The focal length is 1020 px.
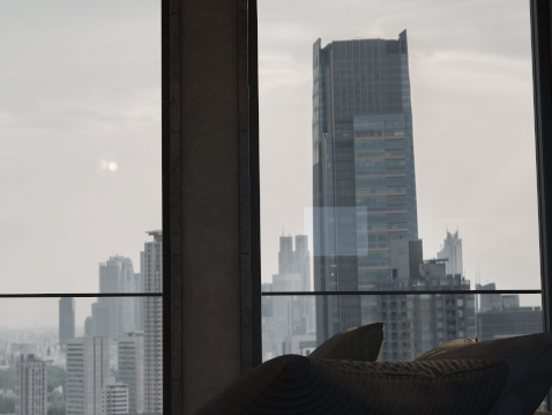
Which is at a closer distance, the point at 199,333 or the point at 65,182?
the point at 199,333

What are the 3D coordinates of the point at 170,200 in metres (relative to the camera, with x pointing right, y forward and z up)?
(-0.54, 5.18, 0.04)

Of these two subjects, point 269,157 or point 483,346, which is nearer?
point 483,346

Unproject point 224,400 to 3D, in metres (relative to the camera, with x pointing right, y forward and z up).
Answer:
(-0.06, 1.24, -0.24)

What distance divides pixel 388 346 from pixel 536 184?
3.63 feet

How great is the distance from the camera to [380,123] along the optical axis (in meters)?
5.34

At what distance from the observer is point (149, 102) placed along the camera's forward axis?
529 centimetres

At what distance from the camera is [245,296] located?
16.0 feet

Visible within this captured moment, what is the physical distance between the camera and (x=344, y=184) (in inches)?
208

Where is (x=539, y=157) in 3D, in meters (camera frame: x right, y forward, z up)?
(1.32, 5.35, 0.24)

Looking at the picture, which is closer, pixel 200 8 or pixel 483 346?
pixel 483 346

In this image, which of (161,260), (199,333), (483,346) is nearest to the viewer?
(483,346)

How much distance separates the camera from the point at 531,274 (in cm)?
526

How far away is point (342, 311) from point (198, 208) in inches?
35.8

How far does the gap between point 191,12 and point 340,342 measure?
307 cm

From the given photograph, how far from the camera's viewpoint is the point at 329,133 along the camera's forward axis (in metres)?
5.32

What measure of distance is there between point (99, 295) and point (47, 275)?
0.29 m

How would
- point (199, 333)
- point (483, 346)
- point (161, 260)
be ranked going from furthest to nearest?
point (161, 260), point (199, 333), point (483, 346)

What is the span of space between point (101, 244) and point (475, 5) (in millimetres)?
2283

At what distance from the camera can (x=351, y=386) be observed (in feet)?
4.05

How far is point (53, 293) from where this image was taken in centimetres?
512

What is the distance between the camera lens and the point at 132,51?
5331 mm

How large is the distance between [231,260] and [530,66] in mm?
1852
